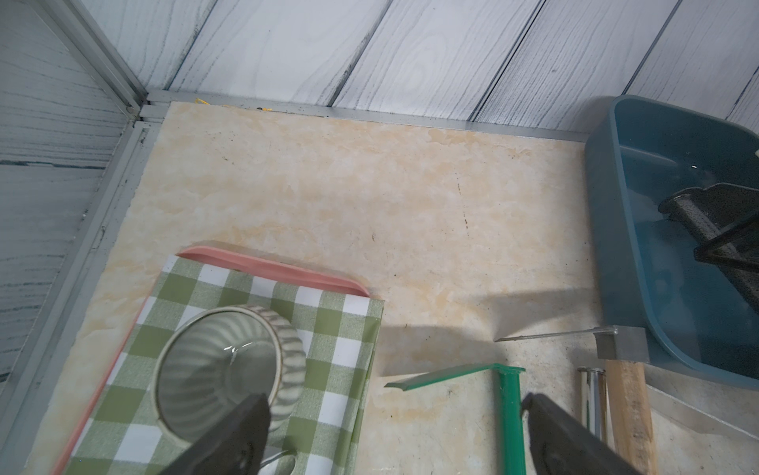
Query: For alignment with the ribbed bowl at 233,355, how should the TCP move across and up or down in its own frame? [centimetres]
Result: The alignment correction needed for the ribbed bowl at 233,355 in gripper coordinates is 14.6 centimetres left and 10.8 centimetres down.
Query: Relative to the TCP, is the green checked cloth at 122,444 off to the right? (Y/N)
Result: N
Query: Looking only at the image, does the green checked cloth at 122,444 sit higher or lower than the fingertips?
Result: The green checked cloth at 122,444 is lower in the image.
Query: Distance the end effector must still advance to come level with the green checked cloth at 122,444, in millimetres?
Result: 63 millimetres from the fingertips.
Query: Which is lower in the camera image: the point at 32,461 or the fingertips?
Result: The point at 32,461 is lower in the camera image.
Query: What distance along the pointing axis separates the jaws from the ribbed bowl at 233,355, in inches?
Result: Still 4.7 inches.
